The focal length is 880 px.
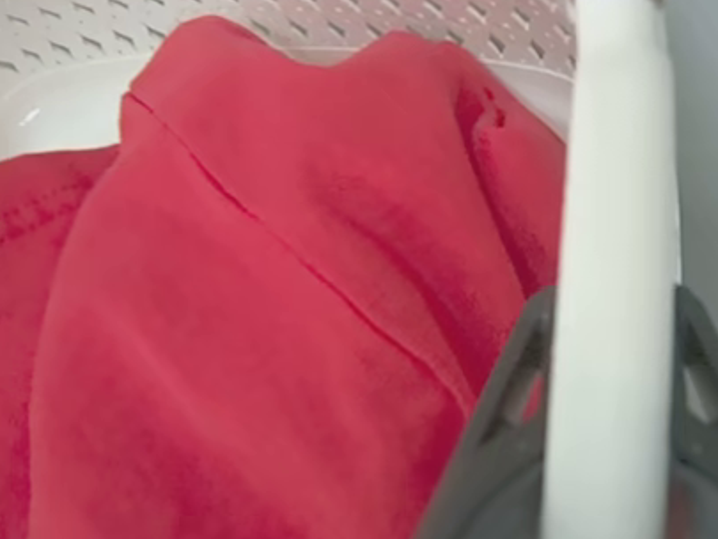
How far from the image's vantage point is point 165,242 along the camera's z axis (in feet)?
0.535

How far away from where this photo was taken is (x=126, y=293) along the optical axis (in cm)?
16.0

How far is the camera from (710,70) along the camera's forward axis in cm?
22.0

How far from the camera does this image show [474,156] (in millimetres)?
162

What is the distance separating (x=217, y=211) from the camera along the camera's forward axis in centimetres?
16.1

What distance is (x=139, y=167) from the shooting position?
17.0cm
